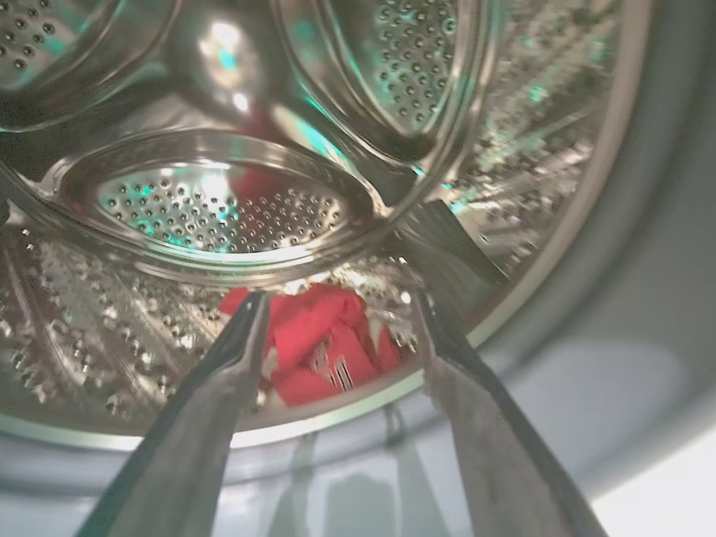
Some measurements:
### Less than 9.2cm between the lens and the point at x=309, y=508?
No

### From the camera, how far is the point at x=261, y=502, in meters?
0.190m.

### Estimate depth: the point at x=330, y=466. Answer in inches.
It's about 7.8in away.

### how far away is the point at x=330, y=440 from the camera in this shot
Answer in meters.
Maybe 0.211m.

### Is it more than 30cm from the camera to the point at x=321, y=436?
No

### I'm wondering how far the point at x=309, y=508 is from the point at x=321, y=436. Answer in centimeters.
Estimated: 3.8cm.

